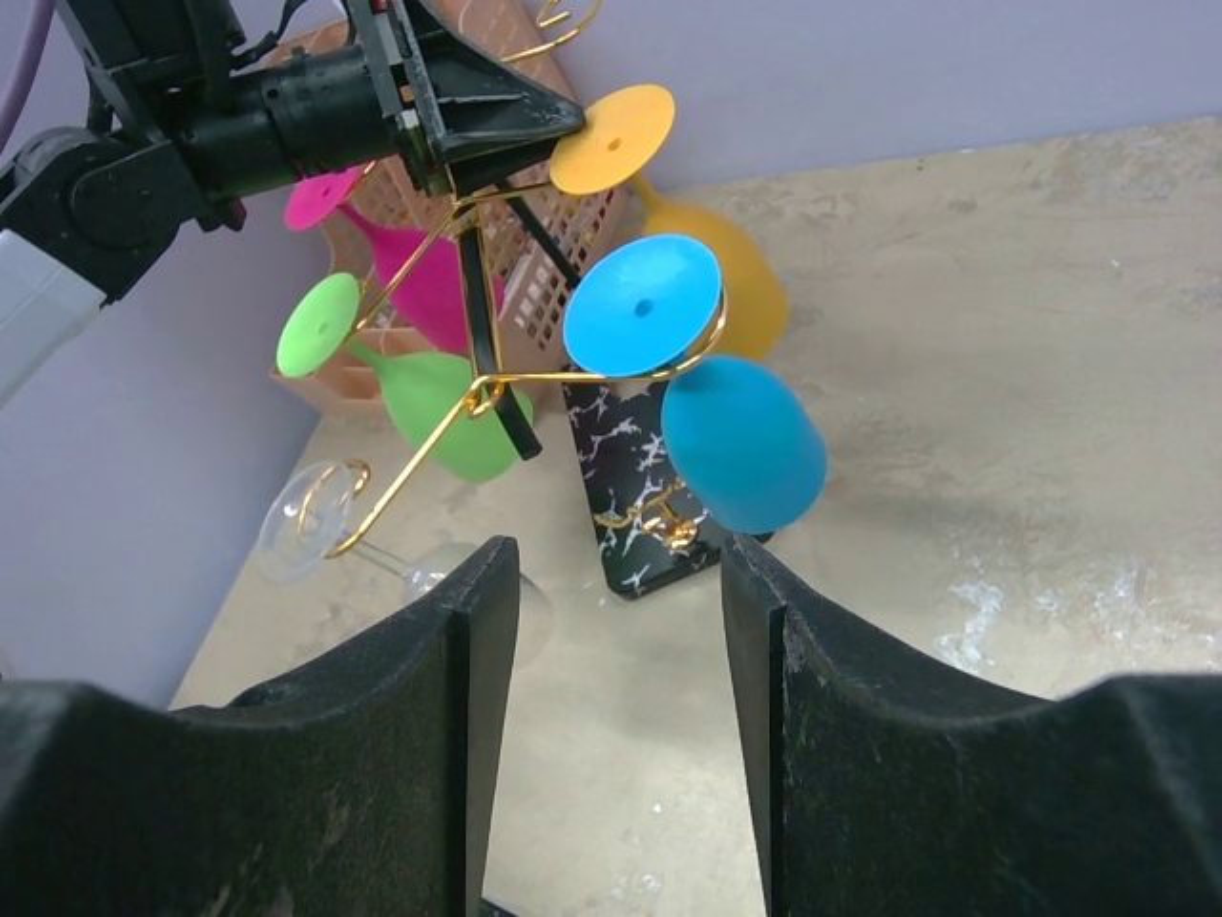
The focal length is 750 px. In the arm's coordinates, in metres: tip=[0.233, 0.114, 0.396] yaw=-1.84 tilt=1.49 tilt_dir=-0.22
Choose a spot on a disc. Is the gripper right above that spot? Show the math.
Disc: at (646, 300)
Spot straight below the gripper: (918, 819)
Offset right in the picture: about -0.037 m
Offset up in the picture: about 0.175 m
Picture right, in the arm's axes = (cos(yaw), sin(yaw)) = (cos(-1.84), sin(-1.84)) = (-0.266, -0.964)
Picture up, in the arm's axes = (-sin(yaw), cos(yaw)) = (0.964, -0.266)
Move = offset right * picture right + offset up * picture up = -0.037 * (-0.266, -0.964) + 0.175 * (0.964, -0.266) = (0.179, -0.011) m
New position = tip + move = (0.233, 0.114) + (0.179, -0.011) = (0.412, 0.103) m
Length of the move = sqrt(0.179^2 + (-0.011)^2) = 0.179 m
Lined up (within 0.02 m)? 0.179 >= 0.02, so no
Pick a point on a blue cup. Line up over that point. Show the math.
Blue cup: at (745, 444)
Spot straight below the gripper: (918, 819)
Offset right in the picture: about -0.024 m
Offset up in the picture: about 0.152 m
Picture right, in the arm's axes = (cos(yaw), sin(yaw)) = (cos(-1.84), sin(-1.84)) = (-0.266, -0.964)
Picture up, in the arm's axes = (-sin(yaw), cos(yaw)) = (0.964, -0.266)
Move = offset right * picture right + offset up * picture up = -0.024 * (-0.266, -0.964) + 0.152 * (0.964, -0.266) = (0.153, -0.017) m
New position = tip + move = (0.233, 0.114) + (0.153, -0.017) = (0.386, 0.097) m
Length of the move = sqrt(0.153^2 + (-0.017)^2) = 0.154 m
Lined up already (within 0.02 m)? 0.154 >= 0.02, so no
